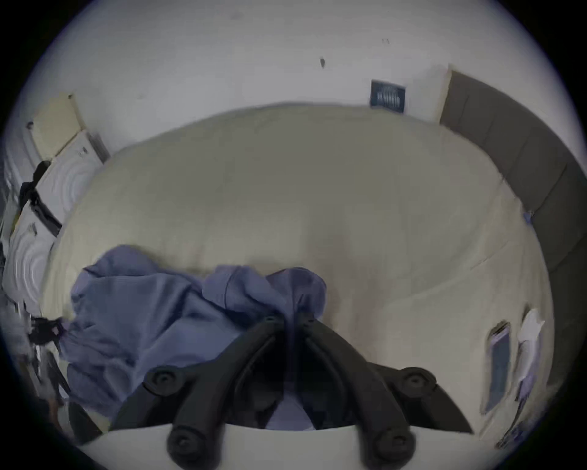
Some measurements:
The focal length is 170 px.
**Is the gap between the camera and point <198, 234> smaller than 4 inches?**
Nope.

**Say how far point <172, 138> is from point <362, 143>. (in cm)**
74.3 centimeters.

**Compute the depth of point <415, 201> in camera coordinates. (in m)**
0.233 meters.

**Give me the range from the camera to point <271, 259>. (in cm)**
19.8 centimeters.

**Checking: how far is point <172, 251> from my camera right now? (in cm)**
21.1 centimeters.

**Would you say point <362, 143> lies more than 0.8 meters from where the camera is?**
Nope.

